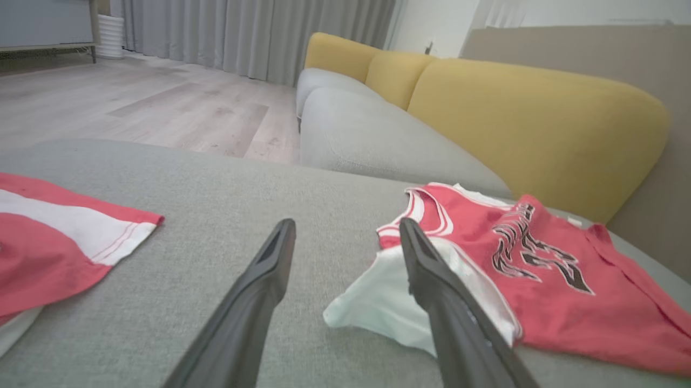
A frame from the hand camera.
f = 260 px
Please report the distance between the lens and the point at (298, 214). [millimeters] 275 mm
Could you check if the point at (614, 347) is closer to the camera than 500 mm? yes
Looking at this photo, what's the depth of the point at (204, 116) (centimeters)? 159.3 cm
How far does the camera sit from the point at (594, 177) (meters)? 0.667 m
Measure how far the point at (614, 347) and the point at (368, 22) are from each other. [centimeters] 372.8 cm
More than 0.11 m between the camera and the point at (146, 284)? yes
